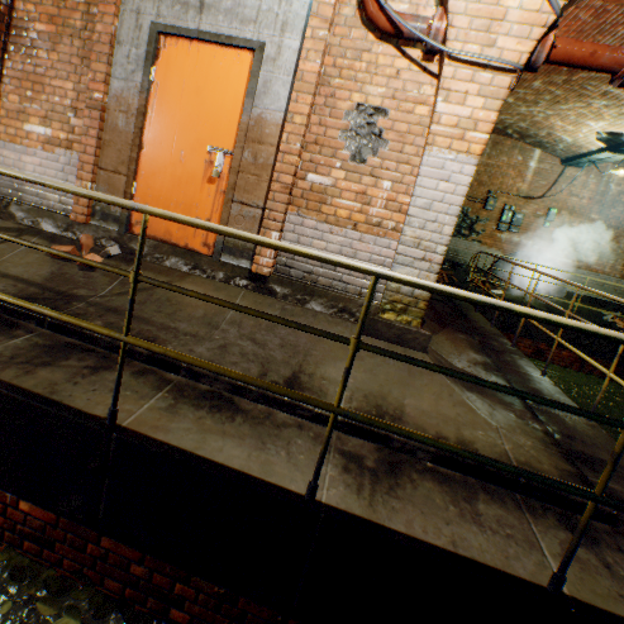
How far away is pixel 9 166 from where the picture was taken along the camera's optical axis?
4.52 metres

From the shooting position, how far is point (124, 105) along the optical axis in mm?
4064

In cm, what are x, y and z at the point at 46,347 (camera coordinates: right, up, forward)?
(-205, -27, 299)

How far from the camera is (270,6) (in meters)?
3.65

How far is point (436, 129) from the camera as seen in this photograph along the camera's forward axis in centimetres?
360

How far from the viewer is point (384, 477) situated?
8.84 feet

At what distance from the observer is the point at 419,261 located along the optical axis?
12.9 feet

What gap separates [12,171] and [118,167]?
7.55 ft

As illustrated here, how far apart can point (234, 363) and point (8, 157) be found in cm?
397

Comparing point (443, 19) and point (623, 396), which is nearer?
point (443, 19)

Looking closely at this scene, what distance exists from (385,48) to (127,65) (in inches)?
105

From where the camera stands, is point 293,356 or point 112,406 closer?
point 112,406

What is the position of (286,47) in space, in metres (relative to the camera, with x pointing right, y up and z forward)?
(-0.25, 2.56, 3.72)

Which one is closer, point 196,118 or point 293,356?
point 293,356

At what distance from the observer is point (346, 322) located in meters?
4.16

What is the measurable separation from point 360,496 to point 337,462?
29 cm

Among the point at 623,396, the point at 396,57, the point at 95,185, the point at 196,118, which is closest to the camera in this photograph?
the point at 396,57

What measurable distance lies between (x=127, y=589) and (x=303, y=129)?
3885 millimetres

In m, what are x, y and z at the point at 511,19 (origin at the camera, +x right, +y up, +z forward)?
(1.59, 2.35, 3.20)

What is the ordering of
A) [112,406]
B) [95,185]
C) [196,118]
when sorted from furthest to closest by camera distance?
1. [95,185]
2. [196,118]
3. [112,406]

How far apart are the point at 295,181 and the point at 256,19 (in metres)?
1.59

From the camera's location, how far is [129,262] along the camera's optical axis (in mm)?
4290

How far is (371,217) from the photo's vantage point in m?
4.07
